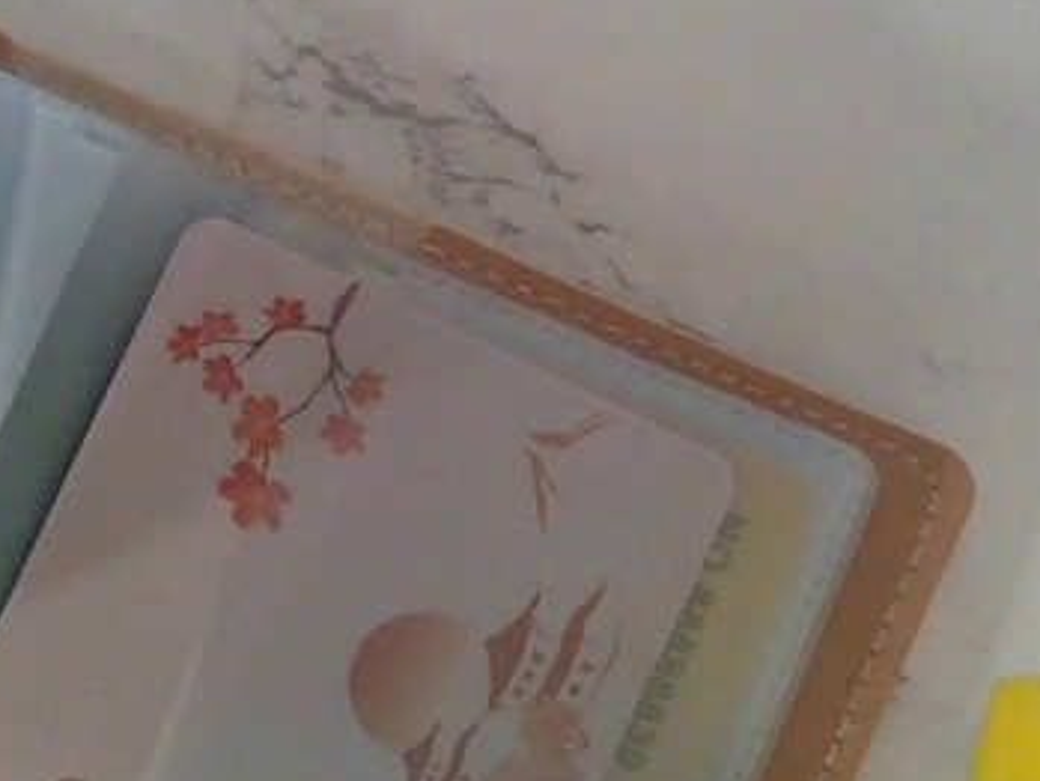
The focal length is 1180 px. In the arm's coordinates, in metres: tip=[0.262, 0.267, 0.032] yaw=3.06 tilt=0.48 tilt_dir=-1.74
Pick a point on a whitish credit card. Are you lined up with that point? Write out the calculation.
Whitish credit card: at (427, 660)
Where the gripper would land: (395, 698)
Error right in the picture: about 0.003 m
Error up in the picture: about 0.003 m
Picture right, in the arm's axes = (cos(yaw), sin(yaw)) = (cos(3.06), sin(3.06)) = (-0.997, 0.082)
Picture up, in the arm's axes = (-sin(yaw), cos(yaw)) = (-0.082, -0.997)
Move = error right * picture right + error up * picture up = 0.003 * (-0.997, 0.082) + 0.003 * (-0.082, -0.997) = (-0.003, -0.003) m
New position = tip + move = (0.262, 0.267) + (-0.003, -0.003) = (0.259, 0.264) m
Distance to move = sqrt((-0.003)^2 + (-0.003)^2) = 0.004 m
Lined up (within 0.02 m)? 0.004 < 0.02, so yes
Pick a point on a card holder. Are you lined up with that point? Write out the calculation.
Card holder: at (841, 544)
Where the gripper would land: (395, 698)
Error right in the picture: about 0.044 m
Error up in the picture: about 0.012 m
Picture right, in the arm's axes = (cos(yaw), sin(yaw)) = (cos(3.06), sin(3.06)) = (-0.997, 0.082)
Picture up, in the arm's axes = (-sin(yaw), cos(yaw)) = (-0.082, -0.997)
Move = error right * picture right + error up * picture up = 0.044 * (-0.997, 0.082) + 0.012 * (-0.082, -0.997) = (-0.045, -0.008) m
New position = tip + move = (0.262, 0.267) + (-0.045, -0.008) = (0.217, 0.259) m
Distance to move = sqrt((-0.045)^2 + (-0.008)^2) = 0.046 m
Lined up (within 0.02 m)? 0.046 >= 0.02, so no
